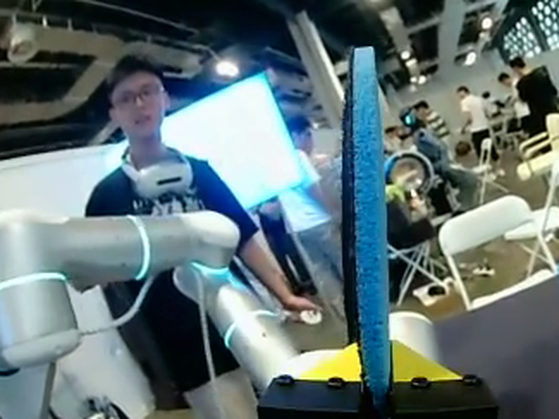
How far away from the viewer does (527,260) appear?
217.9cm

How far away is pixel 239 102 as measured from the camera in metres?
1.86

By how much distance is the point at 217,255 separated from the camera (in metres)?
0.68

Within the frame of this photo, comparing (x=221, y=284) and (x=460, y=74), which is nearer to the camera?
(x=221, y=284)

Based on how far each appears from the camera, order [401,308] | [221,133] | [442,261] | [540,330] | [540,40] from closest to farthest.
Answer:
[540,330]
[221,133]
[401,308]
[442,261]
[540,40]

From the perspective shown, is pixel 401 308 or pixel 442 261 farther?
pixel 442 261

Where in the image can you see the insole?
[363, 217]

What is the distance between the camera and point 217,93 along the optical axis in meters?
1.85

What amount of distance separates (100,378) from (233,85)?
2552mm

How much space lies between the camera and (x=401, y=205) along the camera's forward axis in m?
2.48

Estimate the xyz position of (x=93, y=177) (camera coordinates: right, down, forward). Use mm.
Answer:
(-1919, -306, 3333)

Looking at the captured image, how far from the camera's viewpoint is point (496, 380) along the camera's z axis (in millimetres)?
470

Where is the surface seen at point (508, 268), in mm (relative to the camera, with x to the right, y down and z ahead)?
(1653, 452, 2247)

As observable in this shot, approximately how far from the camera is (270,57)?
20.663 feet

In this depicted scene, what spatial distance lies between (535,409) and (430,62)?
716.4 cm

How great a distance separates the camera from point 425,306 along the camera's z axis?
2.35 m

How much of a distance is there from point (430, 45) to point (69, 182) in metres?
6.60

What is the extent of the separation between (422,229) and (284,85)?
4.76 metres
